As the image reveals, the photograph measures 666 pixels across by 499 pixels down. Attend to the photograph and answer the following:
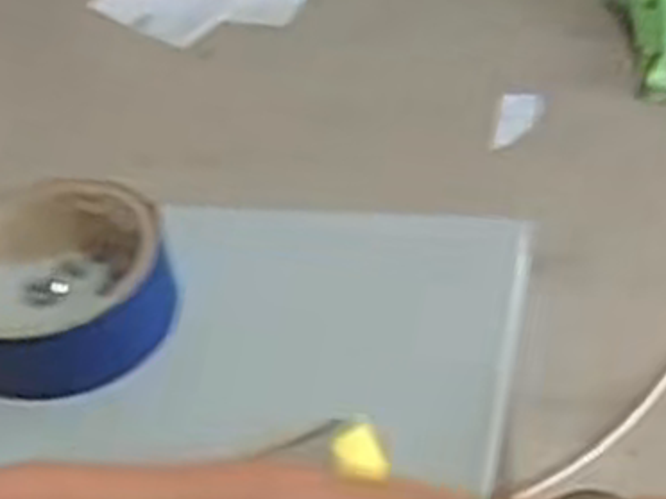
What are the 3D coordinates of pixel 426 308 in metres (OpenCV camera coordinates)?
(0.039, 0.025, 0.576)

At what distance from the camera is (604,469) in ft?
4.604

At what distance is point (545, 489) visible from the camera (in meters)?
1.356

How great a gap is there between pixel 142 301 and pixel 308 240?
0.285ft

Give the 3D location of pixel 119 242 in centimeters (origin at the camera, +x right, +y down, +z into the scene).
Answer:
(-8.5, -0.3, 55.8)

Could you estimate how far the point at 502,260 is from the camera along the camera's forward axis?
562mm

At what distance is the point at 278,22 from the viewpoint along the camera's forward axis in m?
2.183

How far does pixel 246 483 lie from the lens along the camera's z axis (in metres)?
0.271

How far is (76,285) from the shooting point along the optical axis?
0.555 metres

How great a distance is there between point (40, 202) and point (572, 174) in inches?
51.64

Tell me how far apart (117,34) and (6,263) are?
166.8cm

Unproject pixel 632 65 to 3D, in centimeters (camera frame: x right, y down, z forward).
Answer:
(42.6, -26.2, 194.9)

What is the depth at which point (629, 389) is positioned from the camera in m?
1.427

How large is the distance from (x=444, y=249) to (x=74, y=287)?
14.9cm

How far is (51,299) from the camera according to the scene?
55.0 cm

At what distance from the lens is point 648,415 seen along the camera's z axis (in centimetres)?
142.0
